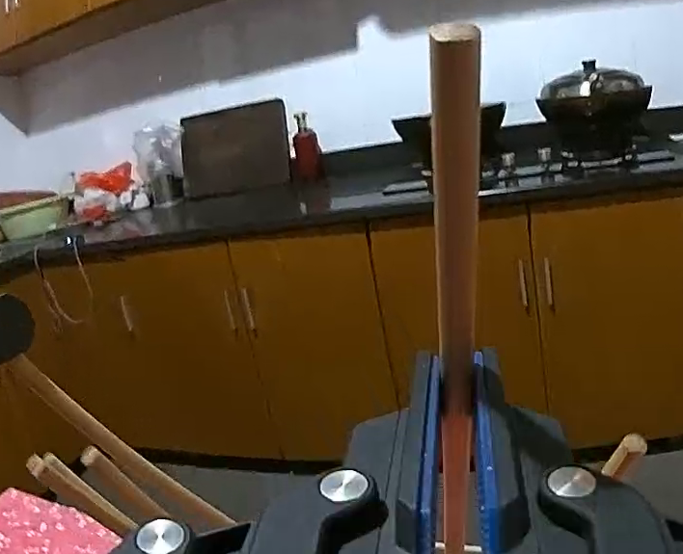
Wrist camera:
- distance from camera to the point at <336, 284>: 5 feet.
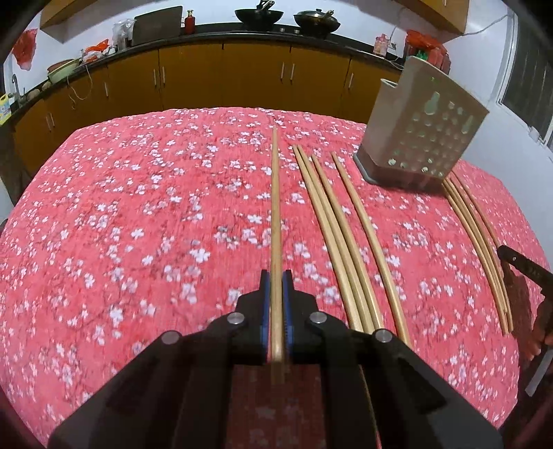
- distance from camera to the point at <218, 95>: 3 feet.
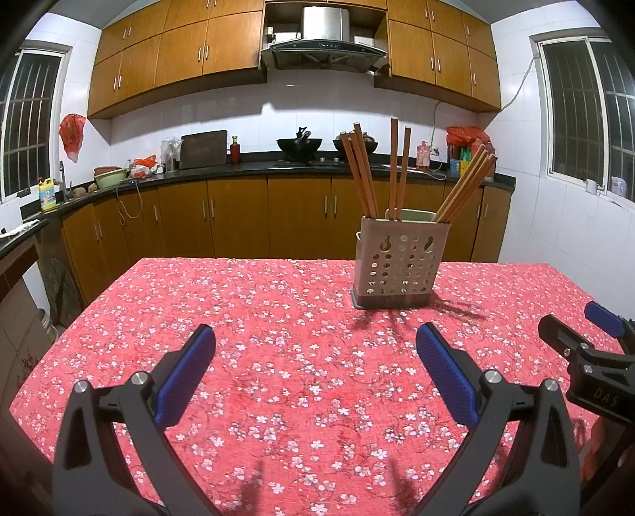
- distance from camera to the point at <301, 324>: 1 foot.
